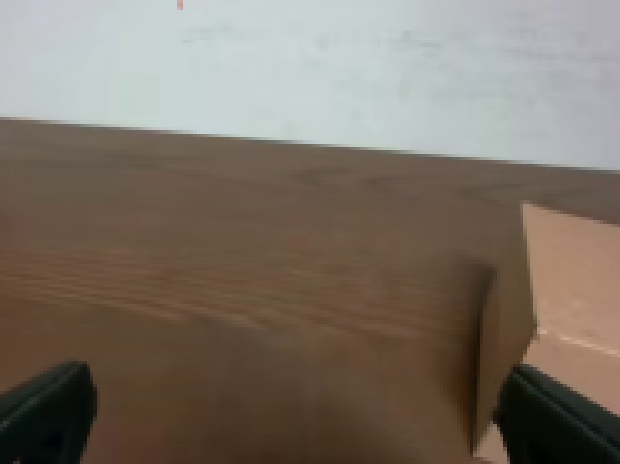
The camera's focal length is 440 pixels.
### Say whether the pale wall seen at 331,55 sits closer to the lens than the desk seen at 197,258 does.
No

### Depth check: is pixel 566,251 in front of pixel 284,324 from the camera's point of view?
Yes

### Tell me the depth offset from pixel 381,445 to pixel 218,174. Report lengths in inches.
10.4 inches

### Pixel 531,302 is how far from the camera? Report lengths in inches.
8.4 inches

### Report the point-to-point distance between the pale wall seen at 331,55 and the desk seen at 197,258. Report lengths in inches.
12.5 inches

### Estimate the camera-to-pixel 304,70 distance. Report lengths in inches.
22.1 inches

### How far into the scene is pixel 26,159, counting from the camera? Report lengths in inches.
20.5 inches

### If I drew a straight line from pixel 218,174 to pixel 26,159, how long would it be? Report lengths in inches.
9.4 inches

